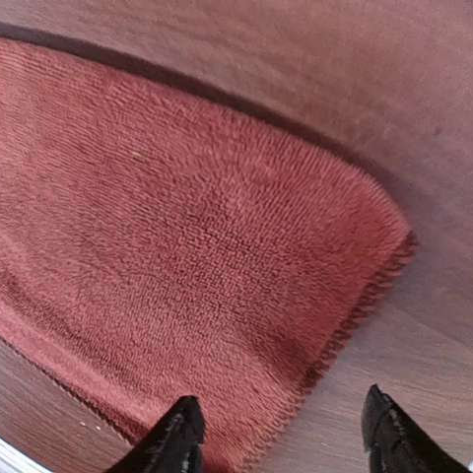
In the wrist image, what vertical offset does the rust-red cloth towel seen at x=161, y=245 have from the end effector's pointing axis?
up: 0.041 metres

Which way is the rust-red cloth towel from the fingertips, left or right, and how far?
left: 0.041 metres

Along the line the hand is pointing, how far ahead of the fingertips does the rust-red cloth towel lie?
0.033 metres

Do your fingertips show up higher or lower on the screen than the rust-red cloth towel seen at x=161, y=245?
lower

